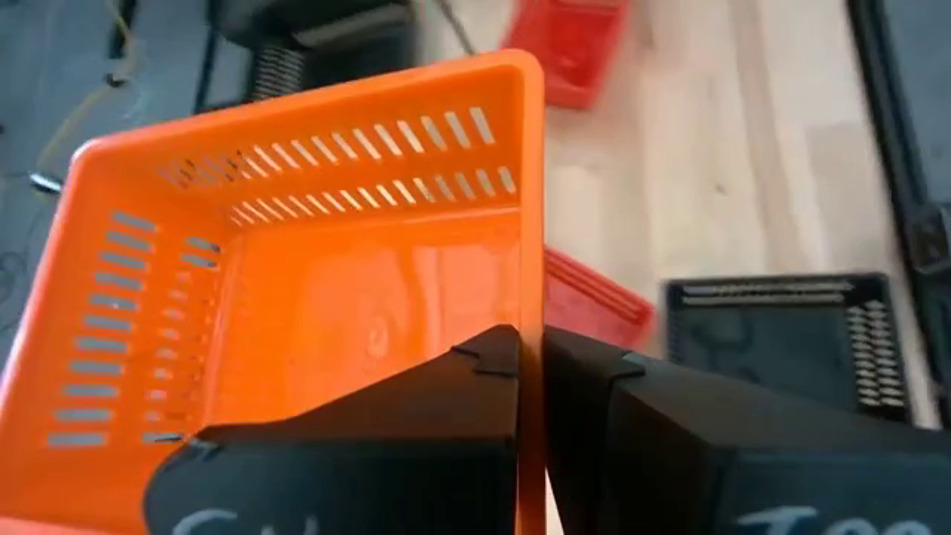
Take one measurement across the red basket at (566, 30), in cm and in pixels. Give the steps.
Physical size: about 12.4 cm
Edge pixels: (513, 25), (610, 59)
Size in the image = sqrt((610 - 513)^2 + (59 - 25)^2) = 103 px
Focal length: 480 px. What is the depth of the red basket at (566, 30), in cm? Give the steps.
Depth = focal length * physical size / size in the image = 480 * 12.4 / 103 = 57.8 cm
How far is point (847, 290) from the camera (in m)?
0.391
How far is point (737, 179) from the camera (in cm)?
45.3
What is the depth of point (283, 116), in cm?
16.1
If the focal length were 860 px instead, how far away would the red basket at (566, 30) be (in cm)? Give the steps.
Depth = focal length * physical size / size in the image = 860 * 12.4 / 103 = 103.5 cm
